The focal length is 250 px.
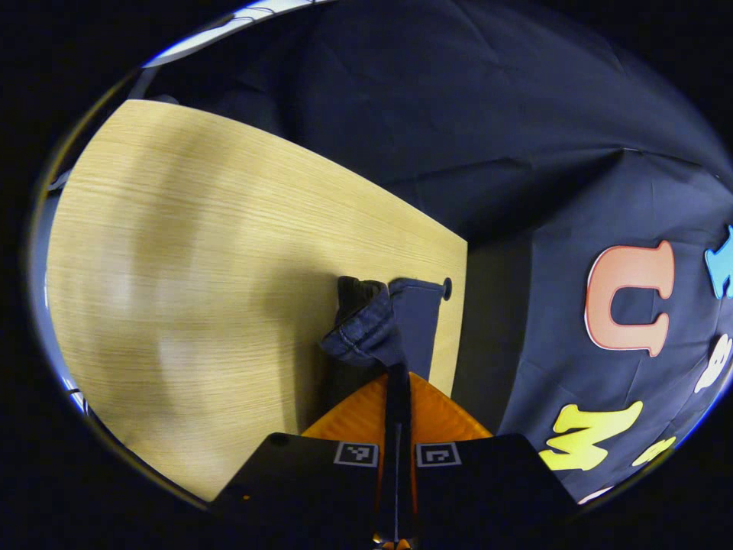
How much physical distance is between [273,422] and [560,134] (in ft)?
2.589

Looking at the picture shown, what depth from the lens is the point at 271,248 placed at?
0.681 feet

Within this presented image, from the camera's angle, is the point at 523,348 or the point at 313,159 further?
the point at 523,348

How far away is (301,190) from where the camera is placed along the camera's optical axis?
0.226 metres

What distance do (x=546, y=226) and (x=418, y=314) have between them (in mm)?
387

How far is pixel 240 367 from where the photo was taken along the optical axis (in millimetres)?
183

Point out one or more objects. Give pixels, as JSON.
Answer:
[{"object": "bench", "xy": [185, 268]}, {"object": "jeans", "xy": [376, 324]}]

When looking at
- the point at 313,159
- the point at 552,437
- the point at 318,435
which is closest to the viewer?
the point at 318,435

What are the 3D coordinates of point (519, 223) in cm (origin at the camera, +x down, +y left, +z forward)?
(-14.8, -37.0, 50.1)

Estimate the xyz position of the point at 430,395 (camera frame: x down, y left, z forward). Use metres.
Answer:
(0.068, -0.030, 0.104)

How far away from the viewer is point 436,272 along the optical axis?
47.8cm

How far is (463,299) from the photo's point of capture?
615mm

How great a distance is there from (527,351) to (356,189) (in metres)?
0.536

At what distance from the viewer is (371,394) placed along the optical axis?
0.109 metres

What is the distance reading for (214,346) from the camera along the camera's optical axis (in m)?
0.165

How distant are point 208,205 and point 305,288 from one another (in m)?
0.131

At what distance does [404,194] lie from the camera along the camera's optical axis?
719 millimetres

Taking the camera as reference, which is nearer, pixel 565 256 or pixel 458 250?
pixel 565 256
